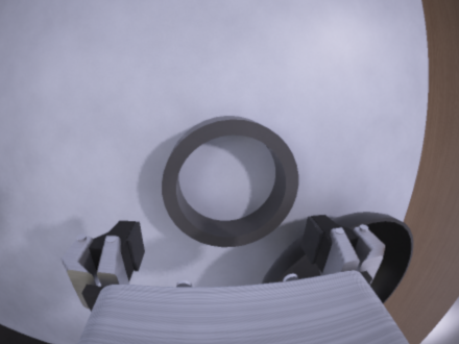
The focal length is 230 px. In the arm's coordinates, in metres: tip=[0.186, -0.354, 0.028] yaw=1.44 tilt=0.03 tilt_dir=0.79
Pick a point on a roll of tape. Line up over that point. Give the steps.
Roll of tape: pixel (249, 222)
Going straight down, the gripper lands at: (216, 185)
Offset right in the image ≈ 0.026 m
Offset up in the image ≈ -0.028 m
Image right, in the arm's axes = (cos(yaw), sin(yaw)) = (cos(1.44), sin(1.44)) = (0.130, 0.991)
Image up, in the arm's axes = (-sin(yaw), cos(yaw)) = (-0.991, 0.130)
Move = offset right × image right + offset up × image up = 0.026 × (0.130, 0.991) + (-0.028) × (-0.991, 0.130) = (0.031, 0.022) m
Target = tip + move = (0.186, -0.354) + (0.031, 0.022) = (0.217, -0.332) m
Length of the move = √(0.031² + 0.022²) = 0.038 m
Already lined up (within 0.02 m)? 0.038 ≥ 0.02, so no
